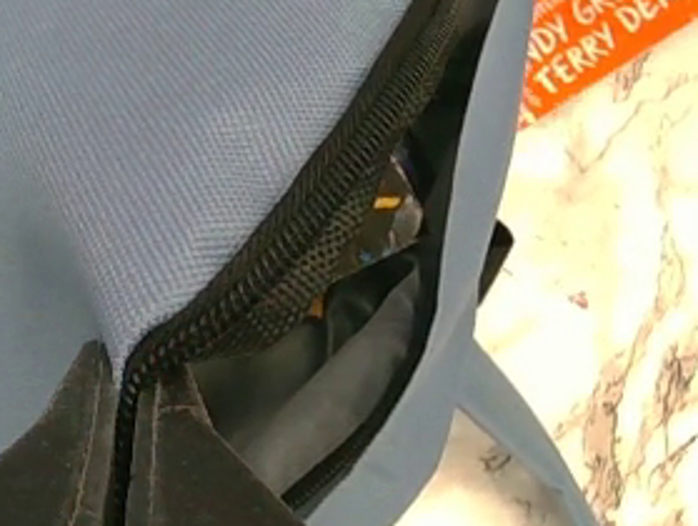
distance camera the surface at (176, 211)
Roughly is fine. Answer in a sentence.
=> It's roughly 157 millimetres from the lens.
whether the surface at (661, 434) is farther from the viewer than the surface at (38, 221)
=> yes
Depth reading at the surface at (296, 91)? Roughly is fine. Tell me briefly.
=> Approximately 172 millimetres.
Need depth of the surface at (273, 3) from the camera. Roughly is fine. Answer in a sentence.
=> It's 184 millimetres away.
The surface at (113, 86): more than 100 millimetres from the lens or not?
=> yes
